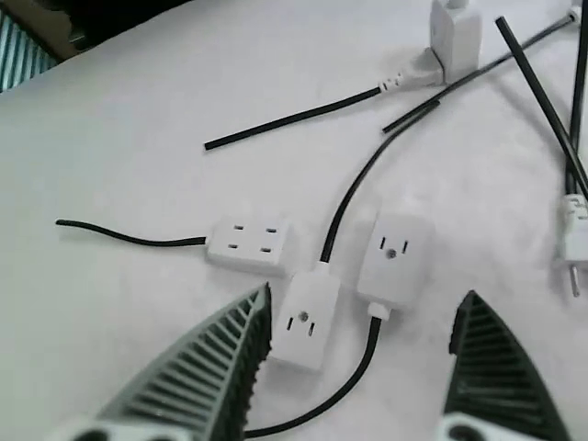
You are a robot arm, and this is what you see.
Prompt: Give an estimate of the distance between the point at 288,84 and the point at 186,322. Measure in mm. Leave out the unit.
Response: 157

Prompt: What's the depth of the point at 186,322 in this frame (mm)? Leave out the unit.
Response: 228

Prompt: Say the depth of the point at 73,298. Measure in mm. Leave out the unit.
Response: 254

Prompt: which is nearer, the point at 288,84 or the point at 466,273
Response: point at 466,273

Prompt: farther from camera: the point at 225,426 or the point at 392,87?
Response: point at 392,87

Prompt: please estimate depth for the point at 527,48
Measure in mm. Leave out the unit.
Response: 231

